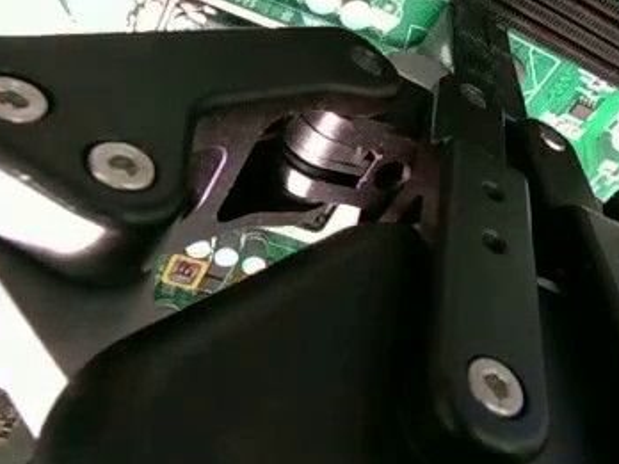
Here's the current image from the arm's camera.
The surface at column 395, row 150 sits 123 mm from the camera.
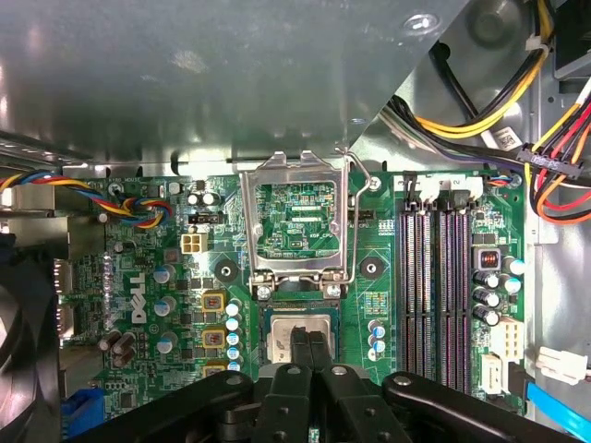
The surface at column 127, row 420 sits 85 mm from the camera.
